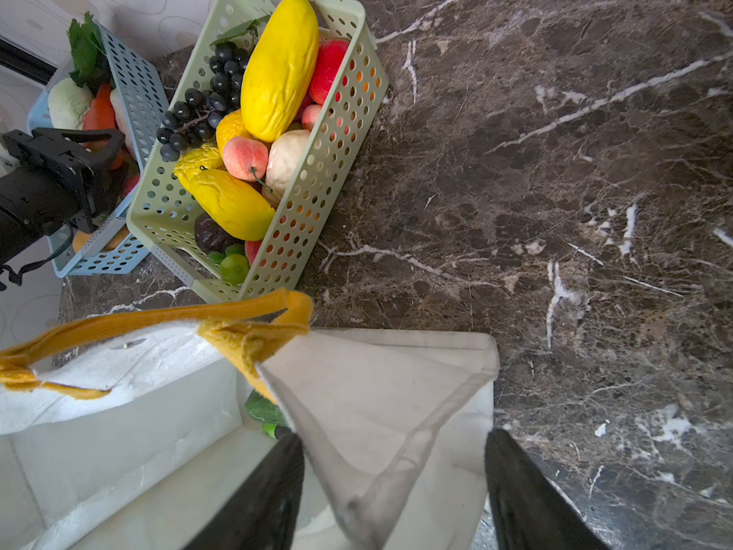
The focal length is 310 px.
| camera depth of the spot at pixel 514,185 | 27 centimetres. |
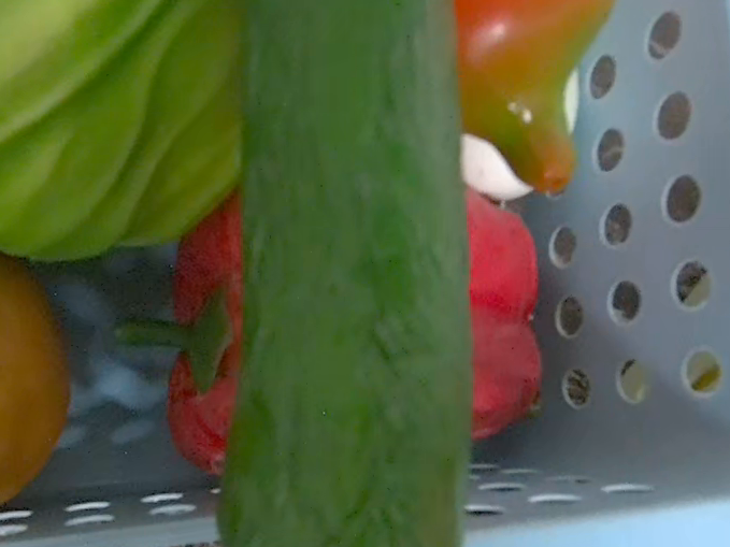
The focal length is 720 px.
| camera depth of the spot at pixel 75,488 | 15 centimetres. |
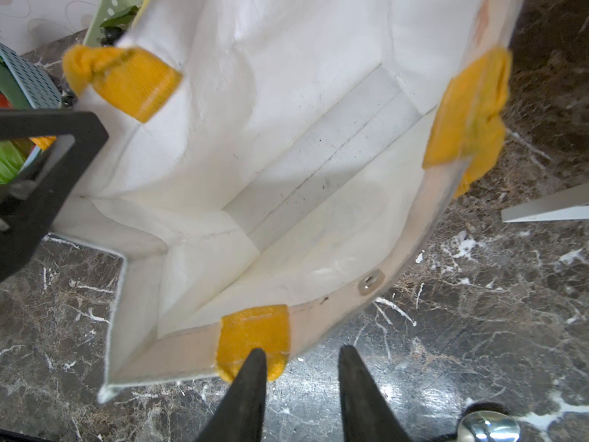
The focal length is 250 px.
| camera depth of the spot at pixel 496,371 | 24 centimetres. |
